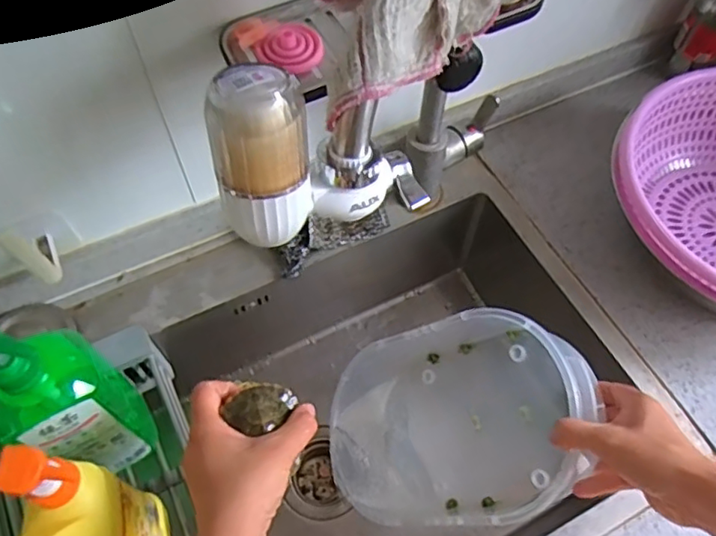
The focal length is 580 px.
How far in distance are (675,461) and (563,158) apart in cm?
42.3

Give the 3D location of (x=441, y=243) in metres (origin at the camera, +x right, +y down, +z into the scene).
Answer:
(0.128, -0.037, 0.894)

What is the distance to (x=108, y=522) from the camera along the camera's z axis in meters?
0.436

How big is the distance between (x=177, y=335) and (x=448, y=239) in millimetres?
424

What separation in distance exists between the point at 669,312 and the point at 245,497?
0.488 m

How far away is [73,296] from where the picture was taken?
0.639 meters

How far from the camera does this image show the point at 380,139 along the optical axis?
0.701m

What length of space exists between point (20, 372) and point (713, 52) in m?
0.849

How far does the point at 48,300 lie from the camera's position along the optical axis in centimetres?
62.8

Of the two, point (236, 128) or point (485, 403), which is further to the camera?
point (485, 403)

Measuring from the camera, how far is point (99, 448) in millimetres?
537

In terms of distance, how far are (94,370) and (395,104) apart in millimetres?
422

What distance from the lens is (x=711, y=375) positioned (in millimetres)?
593

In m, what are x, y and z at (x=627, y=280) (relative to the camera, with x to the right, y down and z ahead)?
(0.297, 0.014, 0.643)

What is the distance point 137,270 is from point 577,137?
0.565 metres

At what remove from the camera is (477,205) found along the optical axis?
28.55 inches

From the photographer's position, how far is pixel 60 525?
1.325ft

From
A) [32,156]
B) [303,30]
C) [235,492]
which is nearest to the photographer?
[235,492]

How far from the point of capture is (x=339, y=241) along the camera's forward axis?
26.41 inches

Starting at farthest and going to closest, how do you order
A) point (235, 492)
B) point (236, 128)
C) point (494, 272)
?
point (494, 272) → point (235, 492) → point (236, 128)

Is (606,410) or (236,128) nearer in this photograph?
(236,128)

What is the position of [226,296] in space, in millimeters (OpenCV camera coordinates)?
(-145, 32, 644)
